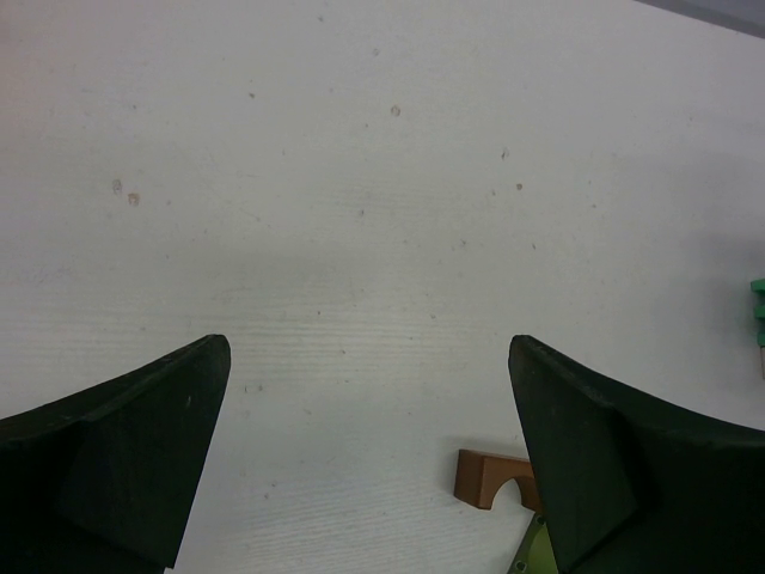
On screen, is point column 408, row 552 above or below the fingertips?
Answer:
Point column 408, row 552 appears below the fingertips in the picture.
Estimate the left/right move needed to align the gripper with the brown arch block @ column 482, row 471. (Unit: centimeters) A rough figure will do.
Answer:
Just about 6 centimetres right.
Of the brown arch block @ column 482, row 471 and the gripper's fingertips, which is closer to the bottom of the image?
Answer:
The brown arch block @ column 482, row 471 is closer to the bottom edge than the gripper's fingertips.
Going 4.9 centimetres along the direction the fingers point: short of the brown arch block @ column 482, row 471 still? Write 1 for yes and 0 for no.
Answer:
0
